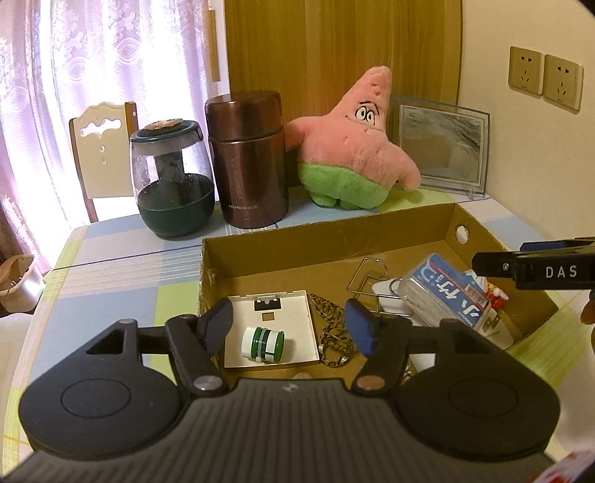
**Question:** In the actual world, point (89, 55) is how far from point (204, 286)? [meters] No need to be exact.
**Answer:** 1.30

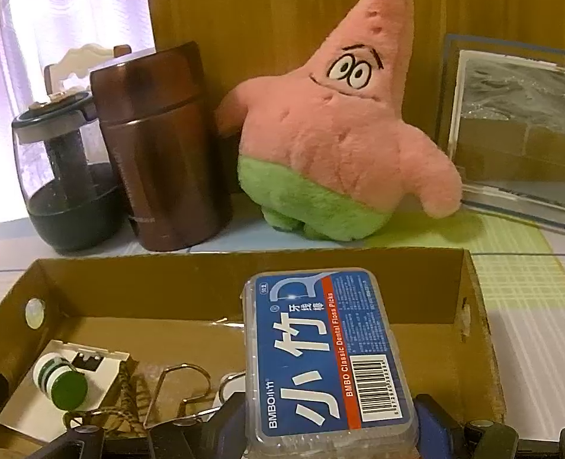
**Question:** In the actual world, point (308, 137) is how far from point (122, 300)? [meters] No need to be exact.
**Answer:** 0.20

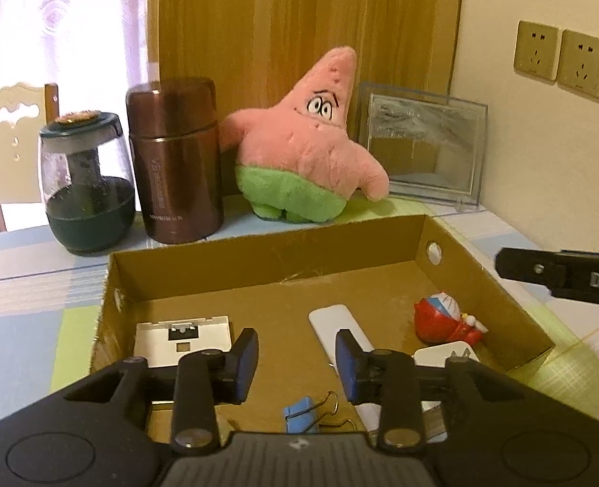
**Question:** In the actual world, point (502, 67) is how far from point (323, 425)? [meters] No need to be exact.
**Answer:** 0.57

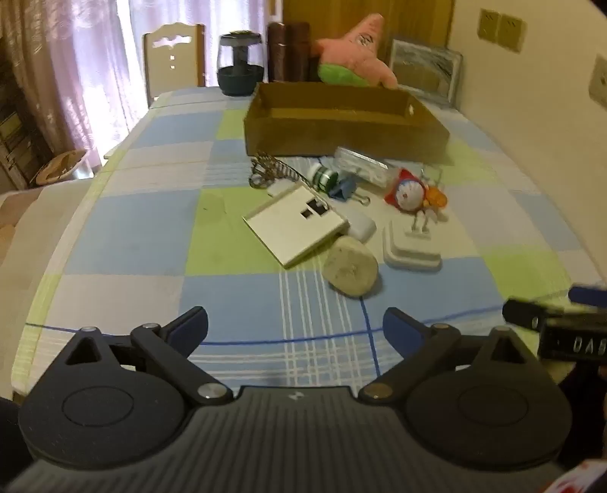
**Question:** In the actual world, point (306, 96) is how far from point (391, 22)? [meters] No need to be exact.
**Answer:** 0.39

